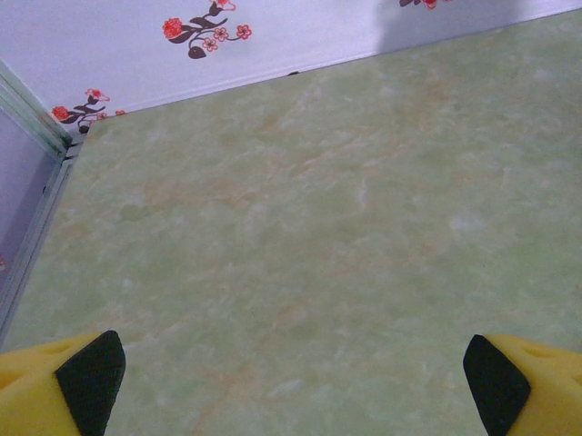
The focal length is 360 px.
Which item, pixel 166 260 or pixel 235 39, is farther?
pixel 235 39

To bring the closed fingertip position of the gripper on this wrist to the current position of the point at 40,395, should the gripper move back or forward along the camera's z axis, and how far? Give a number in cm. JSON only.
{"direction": "back", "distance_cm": 3.1}

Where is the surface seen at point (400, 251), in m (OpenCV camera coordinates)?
(0.104, 0.032, 0.338)

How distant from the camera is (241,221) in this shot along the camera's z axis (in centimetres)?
39.8

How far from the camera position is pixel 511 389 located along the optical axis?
7.6 cm

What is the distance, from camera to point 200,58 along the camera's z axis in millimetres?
513

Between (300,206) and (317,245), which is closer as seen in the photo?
(317,245)

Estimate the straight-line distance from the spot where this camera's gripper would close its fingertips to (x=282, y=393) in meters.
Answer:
0.223

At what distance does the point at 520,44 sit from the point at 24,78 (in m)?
0.700

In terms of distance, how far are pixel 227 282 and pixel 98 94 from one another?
0.395 metres

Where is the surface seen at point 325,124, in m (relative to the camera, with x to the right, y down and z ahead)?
(0.044, -0.120, 0.460)

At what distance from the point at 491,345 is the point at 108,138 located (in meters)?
0.585

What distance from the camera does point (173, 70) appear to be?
1.719ft

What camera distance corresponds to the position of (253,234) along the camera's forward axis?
1.259 ft

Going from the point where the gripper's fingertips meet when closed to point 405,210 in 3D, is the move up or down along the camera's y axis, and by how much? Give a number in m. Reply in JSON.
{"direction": "up", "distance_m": 0.037}

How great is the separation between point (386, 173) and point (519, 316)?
186 millimetres

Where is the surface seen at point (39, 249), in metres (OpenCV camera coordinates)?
(-0.320, 0.040, 0.450)

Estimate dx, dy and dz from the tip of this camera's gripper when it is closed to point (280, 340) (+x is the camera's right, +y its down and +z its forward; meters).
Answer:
(-0.010, 0.078, 0.218)

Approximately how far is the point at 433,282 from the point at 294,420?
0.164 m

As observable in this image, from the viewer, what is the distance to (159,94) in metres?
0.553

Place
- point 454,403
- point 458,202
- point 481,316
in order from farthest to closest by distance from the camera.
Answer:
point 458,202 → point 481,316 → point 454,403

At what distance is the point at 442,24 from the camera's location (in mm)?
496

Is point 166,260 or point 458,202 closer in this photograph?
point 458,202

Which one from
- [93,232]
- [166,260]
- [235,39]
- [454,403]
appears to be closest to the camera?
[454,403]

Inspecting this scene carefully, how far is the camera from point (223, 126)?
500 mm

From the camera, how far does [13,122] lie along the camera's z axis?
0.531 metres

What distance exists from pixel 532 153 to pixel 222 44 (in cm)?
41.2
